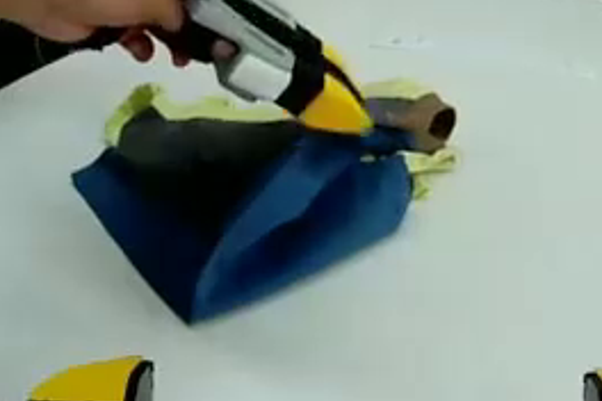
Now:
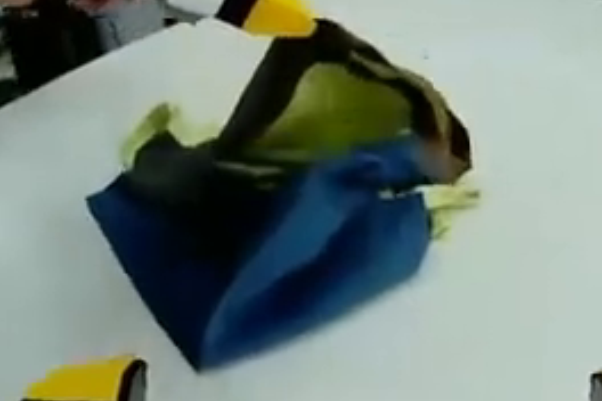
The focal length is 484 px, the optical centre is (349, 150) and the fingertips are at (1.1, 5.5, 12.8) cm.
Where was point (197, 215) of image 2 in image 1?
[183, 183]
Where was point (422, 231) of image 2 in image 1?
[404, 191]
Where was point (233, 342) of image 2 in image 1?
[223, 295]
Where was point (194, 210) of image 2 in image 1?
[181, 179]
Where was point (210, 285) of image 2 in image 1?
[199, 247]
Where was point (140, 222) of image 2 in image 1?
[126, 193]
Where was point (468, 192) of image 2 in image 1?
[446, 157]
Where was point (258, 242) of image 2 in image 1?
[245, 203]
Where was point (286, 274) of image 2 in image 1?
[273, 229]
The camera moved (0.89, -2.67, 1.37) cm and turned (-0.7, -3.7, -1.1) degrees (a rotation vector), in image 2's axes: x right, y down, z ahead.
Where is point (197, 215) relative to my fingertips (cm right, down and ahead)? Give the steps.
Same point in image 1: (183, 183)
Lens distortion: small
Without the rotation = (183, 183) rotated by (0.7, 3.7, 1.1) degrees = (217, 174)
Shift in y = 174 - 215 = -41 px
Pixels from centre = 174 - 150 = 24 px
Depth = (focal length * move down - pixels from centre * move ahead) / shift = (484 * (-2.67) - 24 * 1.37) / (-41) = (-1292.28 - 32.88) / (-41) = -1325.16 / (-41) = 32.3 cm
Right of the camera ≈ -10.6 cm
Down from the camera ≈ 4.5 cm
From the fingertips = (right, down, depth) - fingertips = (-10.6, 4.5, 32.3) - (1.1, 5.5, 12.8) = (-11.7, -1.0, 19.5) cm
Is that point where the fingertips would close? no
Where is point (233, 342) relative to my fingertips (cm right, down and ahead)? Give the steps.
Same point in image 1: (223, 295)
Lens distortion: too large to triangulate
Estimated depth ≈ 23.7 cm
Right of the camera ≈ -6.2 cm
Down from the camera ≈ 10.3 cm
From the fingertips = (right, down, depth) - fingertips = (-6.2, 10.3, 23.7) - (1.1, 5.5, 12.8) = (-7.3, 4.8, 10.9) cm
Is that point where the fingertips would close? no
